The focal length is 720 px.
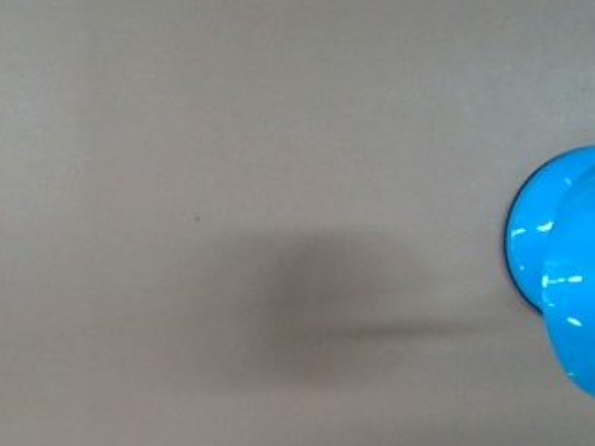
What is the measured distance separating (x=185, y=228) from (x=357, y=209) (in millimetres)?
135

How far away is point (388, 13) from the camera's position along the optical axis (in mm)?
582

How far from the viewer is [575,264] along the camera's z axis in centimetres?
35.5

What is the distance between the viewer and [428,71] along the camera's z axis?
1.927 feet

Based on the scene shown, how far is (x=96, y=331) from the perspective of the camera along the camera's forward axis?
0.550 metres

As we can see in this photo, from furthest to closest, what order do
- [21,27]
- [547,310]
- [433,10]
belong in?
[433,10], [21,27], [547,310]

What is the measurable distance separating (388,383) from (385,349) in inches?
1.09

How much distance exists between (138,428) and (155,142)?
0.744 ft

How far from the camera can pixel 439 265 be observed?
0.592 metres

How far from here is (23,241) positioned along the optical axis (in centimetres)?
54.1

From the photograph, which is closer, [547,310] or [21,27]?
[547,310]

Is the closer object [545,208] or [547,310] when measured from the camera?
[547,310]

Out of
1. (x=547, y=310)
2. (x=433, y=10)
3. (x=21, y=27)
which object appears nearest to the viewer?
(x=547, y=310)

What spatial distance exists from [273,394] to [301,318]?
66 millimetres

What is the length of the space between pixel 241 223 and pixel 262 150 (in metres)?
0.058

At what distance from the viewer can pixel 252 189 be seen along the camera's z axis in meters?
0.568

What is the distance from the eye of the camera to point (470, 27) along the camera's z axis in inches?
23.30

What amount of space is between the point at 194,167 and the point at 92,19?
13.5cm

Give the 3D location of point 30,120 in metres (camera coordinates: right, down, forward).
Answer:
(-0.204, -0.079, 0.541)

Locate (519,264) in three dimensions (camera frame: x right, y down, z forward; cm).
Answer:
(17.1, 3.4, 59.4)

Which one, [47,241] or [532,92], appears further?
[532,92]

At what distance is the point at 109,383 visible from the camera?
553 mm

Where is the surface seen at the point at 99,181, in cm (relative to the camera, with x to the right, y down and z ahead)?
(-15.3, -3.2, 54.9)
